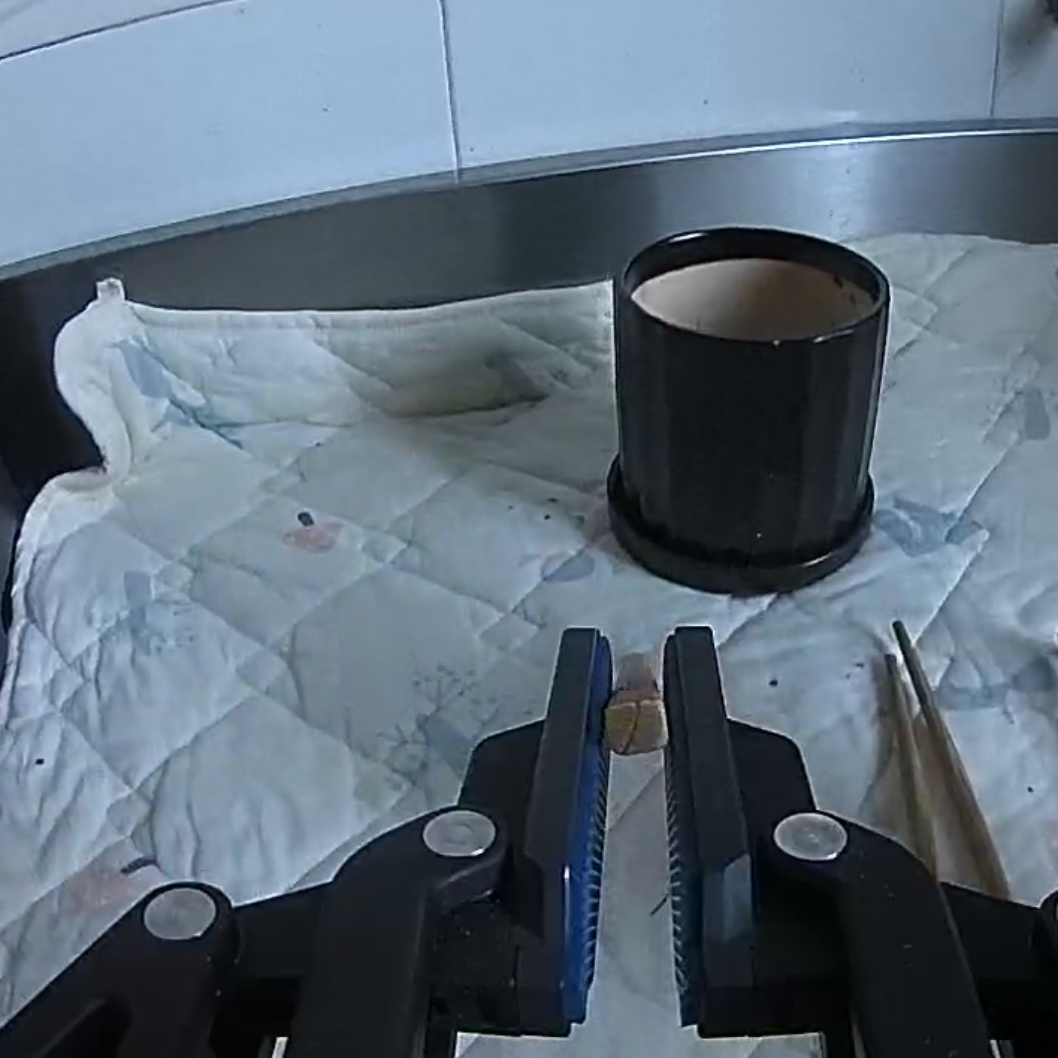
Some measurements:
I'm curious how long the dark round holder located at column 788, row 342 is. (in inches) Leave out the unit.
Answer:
6.1
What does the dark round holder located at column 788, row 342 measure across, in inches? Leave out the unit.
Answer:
3.8
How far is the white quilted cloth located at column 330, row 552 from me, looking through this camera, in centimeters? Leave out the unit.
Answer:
37.5
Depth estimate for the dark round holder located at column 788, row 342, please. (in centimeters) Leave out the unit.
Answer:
30.3
